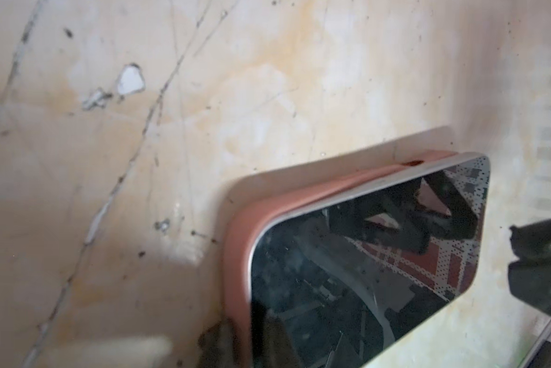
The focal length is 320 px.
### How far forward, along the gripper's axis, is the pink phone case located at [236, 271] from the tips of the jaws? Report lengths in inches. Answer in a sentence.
The forward offset of the pink phone case located at [236, 271] from the gripper's fingertips along the approach axis is 0.3 in.

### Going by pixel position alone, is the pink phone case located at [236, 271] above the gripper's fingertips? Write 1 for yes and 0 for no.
1.

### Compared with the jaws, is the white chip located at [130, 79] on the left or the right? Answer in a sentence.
To center on the white chip located at [130, 79], the arm must translate left.

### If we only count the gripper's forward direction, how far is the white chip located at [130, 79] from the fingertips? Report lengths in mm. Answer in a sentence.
The fingertips would draw even with the white chip located at [130, 79] after a forward move of 16 mm.

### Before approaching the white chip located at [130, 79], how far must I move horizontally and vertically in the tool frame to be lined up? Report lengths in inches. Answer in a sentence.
To center the white chip located at [130, 79] on the tool axis, the gripper moves 1.1 in left and 2.7 in up.

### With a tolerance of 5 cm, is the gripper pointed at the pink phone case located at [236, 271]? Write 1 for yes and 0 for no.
1

